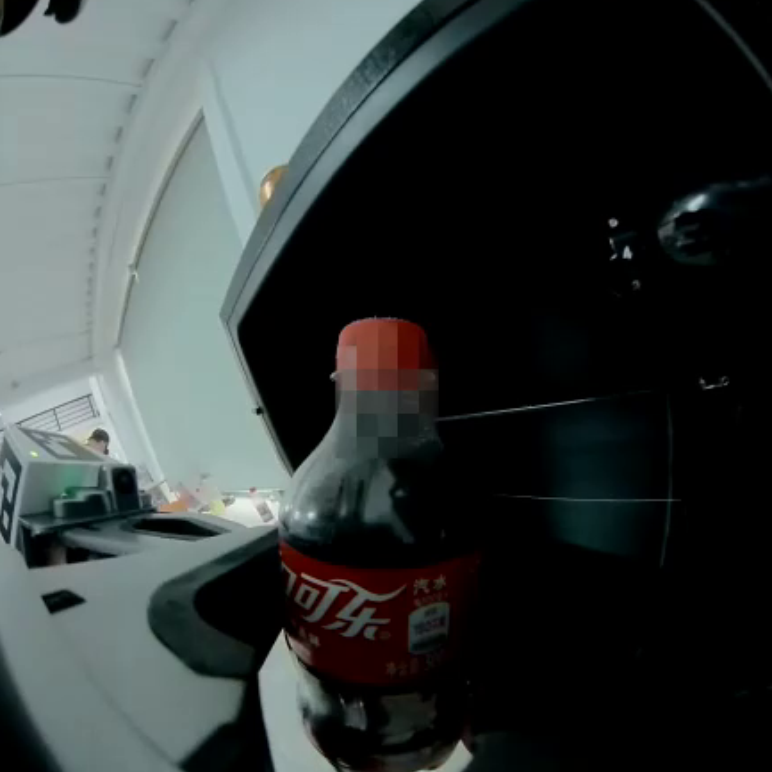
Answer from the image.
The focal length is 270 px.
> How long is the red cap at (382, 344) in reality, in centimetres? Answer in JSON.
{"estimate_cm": 2.6}
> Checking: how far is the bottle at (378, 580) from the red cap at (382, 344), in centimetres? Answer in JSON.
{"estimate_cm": 6.2}
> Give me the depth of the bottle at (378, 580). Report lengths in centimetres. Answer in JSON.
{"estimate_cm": 5.7}
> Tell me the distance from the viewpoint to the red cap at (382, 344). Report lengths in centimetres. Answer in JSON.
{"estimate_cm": 7.6}
